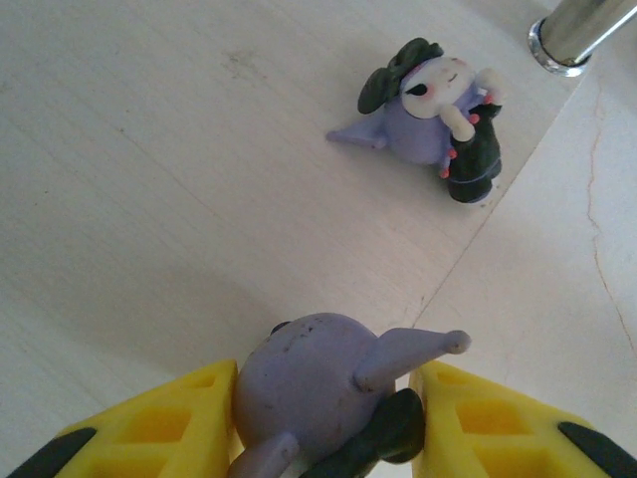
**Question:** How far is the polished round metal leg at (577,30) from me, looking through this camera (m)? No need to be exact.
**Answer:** 0.16 m

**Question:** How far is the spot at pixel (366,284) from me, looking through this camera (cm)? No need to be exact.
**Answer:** 14 cm

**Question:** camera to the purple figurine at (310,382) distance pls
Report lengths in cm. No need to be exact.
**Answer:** 7 cm

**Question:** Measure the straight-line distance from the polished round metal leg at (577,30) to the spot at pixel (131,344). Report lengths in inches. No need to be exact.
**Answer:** 8 in

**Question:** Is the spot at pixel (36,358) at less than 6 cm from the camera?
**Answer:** No

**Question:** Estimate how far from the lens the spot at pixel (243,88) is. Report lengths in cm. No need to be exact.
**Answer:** 14 cm

